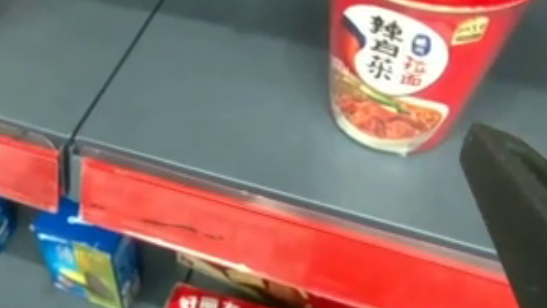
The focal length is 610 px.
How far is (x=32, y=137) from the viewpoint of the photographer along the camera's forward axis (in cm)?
34.4

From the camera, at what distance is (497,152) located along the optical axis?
11.7 centimetres

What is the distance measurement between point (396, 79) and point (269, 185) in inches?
3.31

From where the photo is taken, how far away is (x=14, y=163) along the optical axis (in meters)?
0.348

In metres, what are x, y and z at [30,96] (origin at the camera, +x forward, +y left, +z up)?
(0.359, 0.149, 0.035)

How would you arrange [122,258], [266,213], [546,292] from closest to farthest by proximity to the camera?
[546,292], [266,213], [122,258]

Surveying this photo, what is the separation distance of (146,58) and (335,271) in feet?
0.580

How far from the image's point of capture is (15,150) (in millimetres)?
343

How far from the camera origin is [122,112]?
0.355 meters

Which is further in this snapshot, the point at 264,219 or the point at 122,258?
the point at 122,258

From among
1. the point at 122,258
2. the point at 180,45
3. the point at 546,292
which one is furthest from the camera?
the point at 122,258

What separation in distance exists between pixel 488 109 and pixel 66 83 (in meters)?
0.253

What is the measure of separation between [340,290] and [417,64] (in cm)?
12.4

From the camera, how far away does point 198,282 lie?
739 mm

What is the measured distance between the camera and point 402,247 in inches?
12.41

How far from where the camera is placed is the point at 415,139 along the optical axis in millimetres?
339

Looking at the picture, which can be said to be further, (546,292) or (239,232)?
(239,232)

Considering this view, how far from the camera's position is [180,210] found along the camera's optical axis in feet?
1.099

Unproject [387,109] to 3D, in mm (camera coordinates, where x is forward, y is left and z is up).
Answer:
(323, -56, 23)

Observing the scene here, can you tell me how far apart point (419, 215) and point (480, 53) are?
0.281 ft

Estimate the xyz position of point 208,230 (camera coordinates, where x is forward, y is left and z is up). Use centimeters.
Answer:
(33.6, 3.7, -4.2)

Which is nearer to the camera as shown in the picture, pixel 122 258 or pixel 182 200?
pixel 182 200
